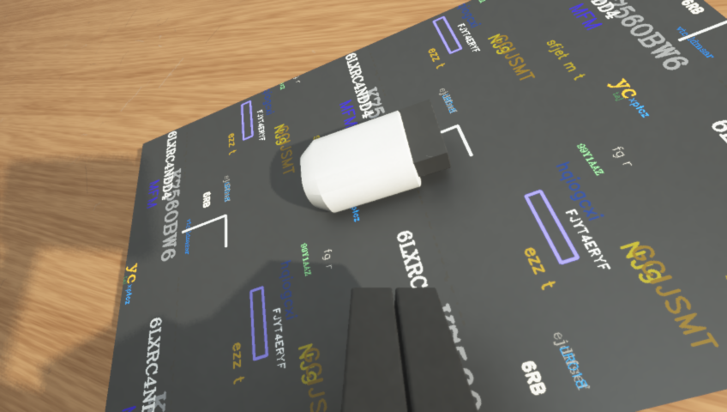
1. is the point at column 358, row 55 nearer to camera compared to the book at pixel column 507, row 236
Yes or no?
no
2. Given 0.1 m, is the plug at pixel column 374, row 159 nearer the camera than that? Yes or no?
no
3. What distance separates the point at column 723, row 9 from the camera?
Roughly 15.2 cm.
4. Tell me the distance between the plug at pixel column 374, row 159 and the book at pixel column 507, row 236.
About 4.7 cm, straight-line.
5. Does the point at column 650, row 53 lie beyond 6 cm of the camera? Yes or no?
yes
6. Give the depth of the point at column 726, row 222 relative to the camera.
It's roughly 10.4 cm from the lens.
